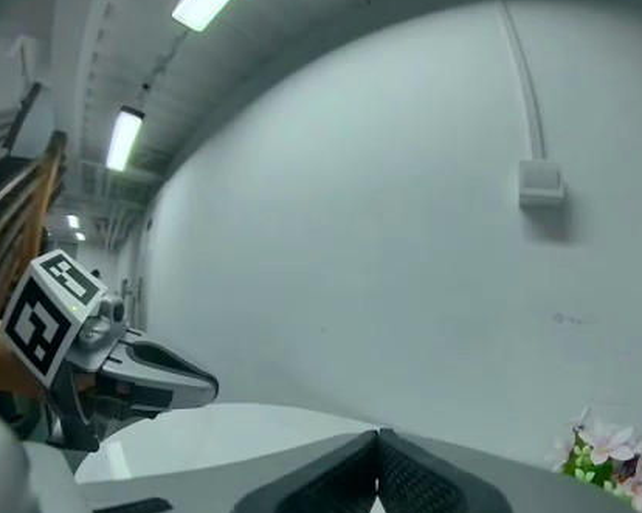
Prompt: Checking: how far is the surface at 273,109 from my camera right now? I need it in cm. Answer in a sentence.
Response: It's 114.4 cm away.

Prompt: In three-dimensional space, how far apart are the surface at 464,261 and the surface at 427,140? I need it in cm. Answer in a sentence.
Response: They're about 33.2 cm apart.

Prompt: Find the distance between the surface at 594,250 and the surface at 273,109. I need it in cm. Tell me briefly.
Response: Straight line: 133.6 cm.

